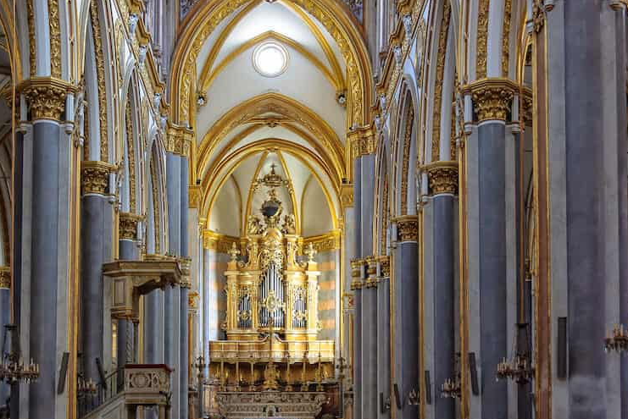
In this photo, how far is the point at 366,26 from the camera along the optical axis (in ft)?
118

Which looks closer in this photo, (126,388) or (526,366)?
(526,366)

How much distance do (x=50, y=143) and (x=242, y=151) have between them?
32.9m

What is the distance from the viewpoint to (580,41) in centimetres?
1310

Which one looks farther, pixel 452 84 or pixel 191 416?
pixel 191 416

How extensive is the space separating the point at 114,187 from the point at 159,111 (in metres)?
10.6

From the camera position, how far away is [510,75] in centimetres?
1874

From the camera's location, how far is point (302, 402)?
48.1 metres

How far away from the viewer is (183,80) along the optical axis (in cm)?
3588

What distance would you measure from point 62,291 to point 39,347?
968mm

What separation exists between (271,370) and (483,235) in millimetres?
33170

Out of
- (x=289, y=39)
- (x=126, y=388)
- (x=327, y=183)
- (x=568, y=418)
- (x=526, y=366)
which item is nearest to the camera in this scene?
(x=568, y=418)

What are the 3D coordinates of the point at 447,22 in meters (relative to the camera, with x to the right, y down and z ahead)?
(2.61, -3.66, 22.70)

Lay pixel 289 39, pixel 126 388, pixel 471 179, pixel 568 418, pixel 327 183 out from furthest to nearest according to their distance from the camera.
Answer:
pixel 327 183 > pixel 289 39 > pixel 126 388 > pixel 471 179 > pixel 568 418

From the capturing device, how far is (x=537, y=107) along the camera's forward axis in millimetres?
13950

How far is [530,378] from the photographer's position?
658 inches

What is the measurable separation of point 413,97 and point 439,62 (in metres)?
3.01

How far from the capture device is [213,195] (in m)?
52.0

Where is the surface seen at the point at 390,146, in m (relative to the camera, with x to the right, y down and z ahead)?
(2.05, -1.71, 31.13)

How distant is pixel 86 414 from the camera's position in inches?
856

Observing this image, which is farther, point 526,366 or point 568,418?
point 526,366

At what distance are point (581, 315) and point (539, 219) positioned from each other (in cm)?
141

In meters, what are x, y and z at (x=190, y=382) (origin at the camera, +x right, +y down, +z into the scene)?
(-4.88, 6.82, 45.19)
